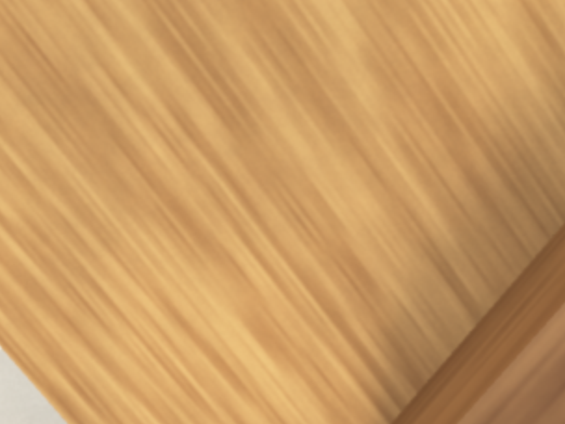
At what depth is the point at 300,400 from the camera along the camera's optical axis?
0.475 feet

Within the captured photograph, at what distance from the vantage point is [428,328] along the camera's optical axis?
0.14 meters

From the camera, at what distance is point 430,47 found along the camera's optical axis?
5.48 inches

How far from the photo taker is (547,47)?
14.0 centimetres

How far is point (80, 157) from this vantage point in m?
0.14

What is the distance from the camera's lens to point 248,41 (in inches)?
5.41

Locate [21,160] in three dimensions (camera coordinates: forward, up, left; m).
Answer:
(0.137, 0.010, 0.051)

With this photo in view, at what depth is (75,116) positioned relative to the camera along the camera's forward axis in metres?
0.14

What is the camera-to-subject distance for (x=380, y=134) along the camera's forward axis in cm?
14.0

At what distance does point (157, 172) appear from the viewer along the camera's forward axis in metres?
0.14
